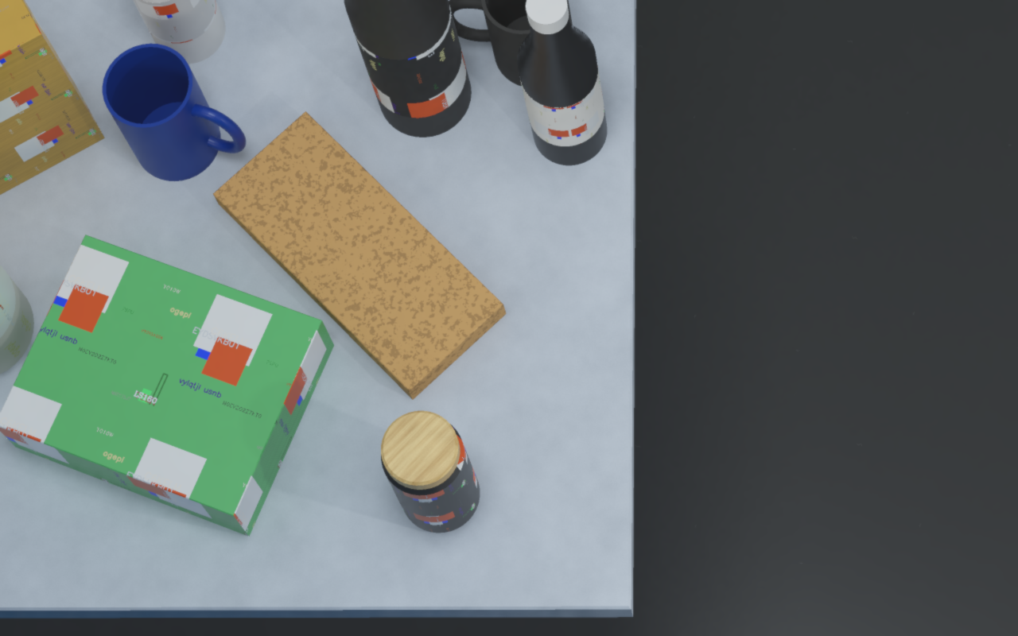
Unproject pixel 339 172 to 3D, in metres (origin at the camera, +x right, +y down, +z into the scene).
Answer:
(-0.135, -0.116, 2.126)

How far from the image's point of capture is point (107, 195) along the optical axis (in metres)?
2.17

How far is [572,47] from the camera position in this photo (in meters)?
1.98

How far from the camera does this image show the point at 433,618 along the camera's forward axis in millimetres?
2698

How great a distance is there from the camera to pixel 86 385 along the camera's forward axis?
6.715 ft

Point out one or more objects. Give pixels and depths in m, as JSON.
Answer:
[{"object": "mug", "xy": [155, 96], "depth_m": 2.164}, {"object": "box", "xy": [166, 384], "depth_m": 2.041}]

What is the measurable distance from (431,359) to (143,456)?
0.23 m

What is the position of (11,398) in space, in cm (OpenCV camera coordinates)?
(-38.2, 6.2, 204.9)

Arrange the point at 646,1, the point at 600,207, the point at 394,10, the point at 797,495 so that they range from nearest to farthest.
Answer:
the point at 394,10 < the point at 600,207 < the point at 797,495 < the point at 646,1

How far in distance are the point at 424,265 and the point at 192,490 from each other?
0.26m

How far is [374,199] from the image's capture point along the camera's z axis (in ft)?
6.94

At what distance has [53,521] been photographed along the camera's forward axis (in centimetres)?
207.8

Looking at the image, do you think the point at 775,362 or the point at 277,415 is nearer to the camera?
the point at 277,415

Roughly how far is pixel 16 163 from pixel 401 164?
309 mm

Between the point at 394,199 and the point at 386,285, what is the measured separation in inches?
2.85

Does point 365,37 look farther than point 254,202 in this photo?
No

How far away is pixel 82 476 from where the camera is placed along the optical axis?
6.851 feet

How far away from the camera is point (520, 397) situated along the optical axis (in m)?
2.08
